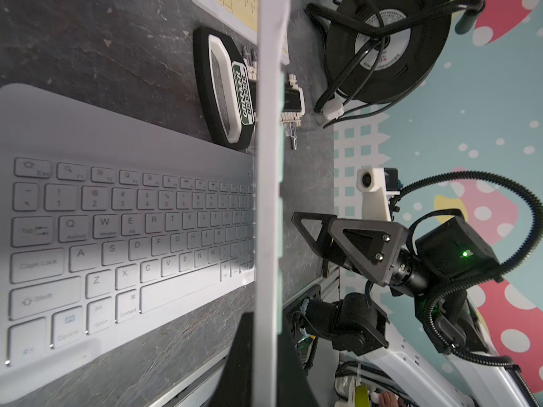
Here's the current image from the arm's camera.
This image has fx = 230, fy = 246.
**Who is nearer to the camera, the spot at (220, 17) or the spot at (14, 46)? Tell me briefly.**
The spot at (14, 46), by the look of it.

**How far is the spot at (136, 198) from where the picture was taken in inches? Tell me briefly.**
Close to 6.5 inches.

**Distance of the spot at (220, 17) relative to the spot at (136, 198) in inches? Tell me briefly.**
roughly 9.6 inches

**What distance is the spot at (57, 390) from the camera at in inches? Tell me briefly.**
About 5.6 inches from the camera.

